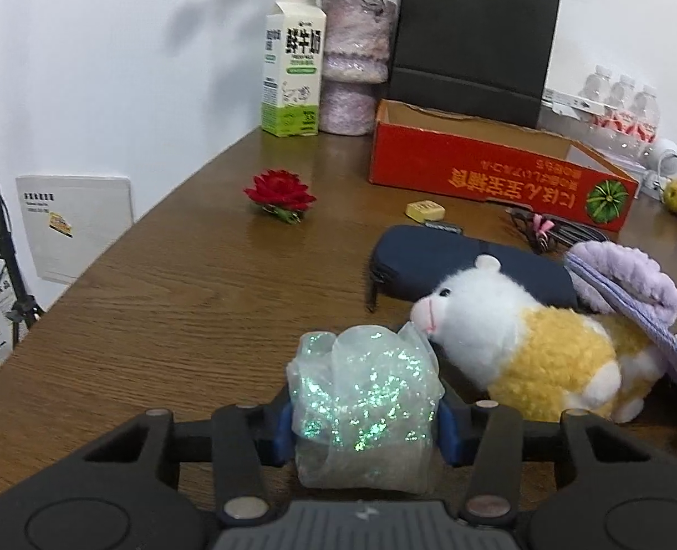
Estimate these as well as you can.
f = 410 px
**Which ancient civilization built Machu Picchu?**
The Inca

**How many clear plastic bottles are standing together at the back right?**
Three

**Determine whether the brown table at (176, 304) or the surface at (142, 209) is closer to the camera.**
I'd say the brown table at (176, 304).

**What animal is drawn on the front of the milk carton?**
A cow

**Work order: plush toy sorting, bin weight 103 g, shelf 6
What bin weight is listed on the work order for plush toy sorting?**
103 g

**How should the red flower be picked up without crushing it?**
Gently, by the green base under the petals

